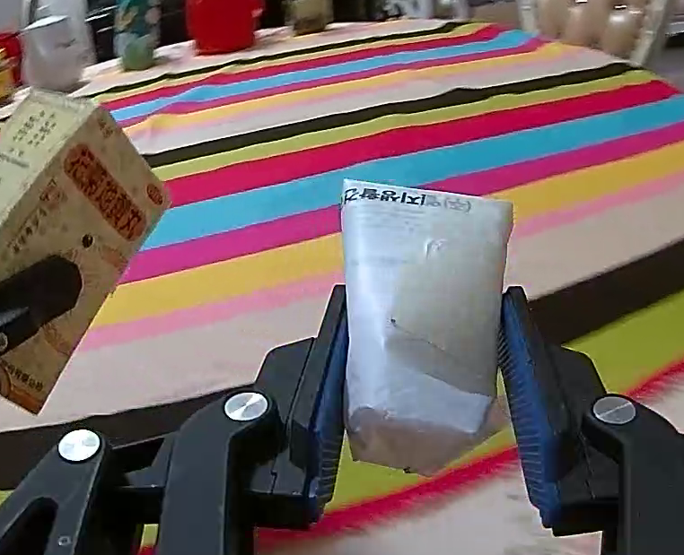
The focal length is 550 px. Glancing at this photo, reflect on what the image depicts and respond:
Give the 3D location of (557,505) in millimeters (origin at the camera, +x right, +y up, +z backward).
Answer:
(29, -34, -71)

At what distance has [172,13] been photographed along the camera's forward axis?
2409mm

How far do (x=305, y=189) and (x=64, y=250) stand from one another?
322mm

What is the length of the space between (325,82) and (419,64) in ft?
0.499

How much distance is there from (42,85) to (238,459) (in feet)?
3.486

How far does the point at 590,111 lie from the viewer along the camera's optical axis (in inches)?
21.71

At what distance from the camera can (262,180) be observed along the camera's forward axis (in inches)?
19.59

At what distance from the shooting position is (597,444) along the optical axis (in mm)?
77

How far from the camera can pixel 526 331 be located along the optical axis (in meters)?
0.103

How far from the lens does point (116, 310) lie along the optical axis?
0.354m

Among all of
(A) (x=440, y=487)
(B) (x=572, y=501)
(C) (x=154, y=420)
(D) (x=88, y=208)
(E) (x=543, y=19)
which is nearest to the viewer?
(B) (x=572, y=501)

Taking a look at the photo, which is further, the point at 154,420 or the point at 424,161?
the point at 424,161

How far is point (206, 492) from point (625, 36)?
135.3 centimetres

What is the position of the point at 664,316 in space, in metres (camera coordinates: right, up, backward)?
(0.179, -0.029, -0.275)

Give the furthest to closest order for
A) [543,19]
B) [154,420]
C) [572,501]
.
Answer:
[543,19] → [154,420] → [572,501]

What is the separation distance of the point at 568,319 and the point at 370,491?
5.83 inches

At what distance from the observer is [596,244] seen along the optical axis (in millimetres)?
344

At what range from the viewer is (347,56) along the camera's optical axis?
86.2 cm

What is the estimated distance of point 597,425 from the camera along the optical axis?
77mm

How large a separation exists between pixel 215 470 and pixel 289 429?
15 mm

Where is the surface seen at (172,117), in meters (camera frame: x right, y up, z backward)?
(-0.233, 0.206, -0.699)

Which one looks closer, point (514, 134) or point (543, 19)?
point (514, 134)

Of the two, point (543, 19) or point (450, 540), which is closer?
point (450, 540)
